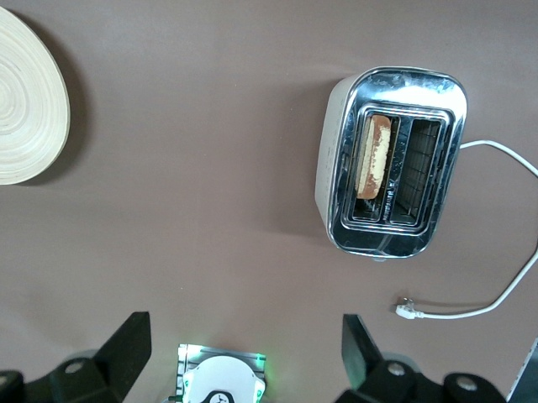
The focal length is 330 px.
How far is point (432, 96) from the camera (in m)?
0.389
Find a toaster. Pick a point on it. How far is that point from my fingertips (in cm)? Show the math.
Where the fingertips would meet: pixel (249, 321), depth ≈ 16.4 cm
Toaster: pixel (395, 119), depth ≈ 41.2 cm
Ahead = object depth - fingertip depth = 41.2 - 16.4 = 24.8 cm
Right of the fingertips ≈ 16.9 cm
Down from the fingertips ≈ -16.6 cm
Total distance = √(ahead² + right² + down²) = √(24.8² + 16.9² + (-16.6)²) = 34.3 cm
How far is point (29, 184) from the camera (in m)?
0.619
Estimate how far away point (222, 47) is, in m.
0.543
